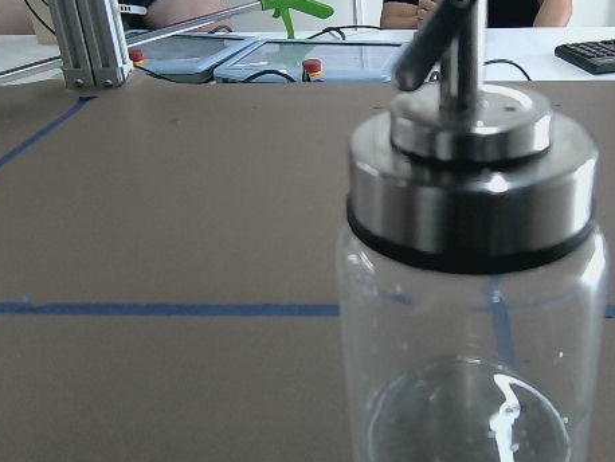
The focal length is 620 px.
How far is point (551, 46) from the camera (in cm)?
119.4
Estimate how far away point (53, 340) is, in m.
0.32
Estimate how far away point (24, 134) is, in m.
0.57
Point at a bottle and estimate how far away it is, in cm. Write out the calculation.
Position in the image: (473, 265)
Endpoints: (348, 200), (591, 200)
Span in the image = 591 − 348 = 243 px
Actual span ≈ 4.7 cm
Depth = focal length × actual span / span in the image = 620 × 4.7 / 243 = 12.0 cm
